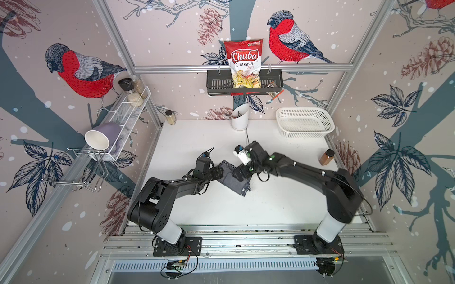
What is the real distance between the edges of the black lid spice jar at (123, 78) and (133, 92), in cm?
8.0
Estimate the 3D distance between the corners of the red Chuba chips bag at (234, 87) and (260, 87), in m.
0.137
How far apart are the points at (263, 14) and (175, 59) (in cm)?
48.9
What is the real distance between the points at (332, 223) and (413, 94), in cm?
57.4
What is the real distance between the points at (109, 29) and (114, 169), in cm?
65.1
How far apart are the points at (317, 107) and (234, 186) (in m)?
0.819
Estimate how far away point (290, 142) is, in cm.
111.1
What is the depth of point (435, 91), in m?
0.578
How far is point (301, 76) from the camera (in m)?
1.030
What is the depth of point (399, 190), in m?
0.710
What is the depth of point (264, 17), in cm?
80.4
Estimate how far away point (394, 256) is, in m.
0.726
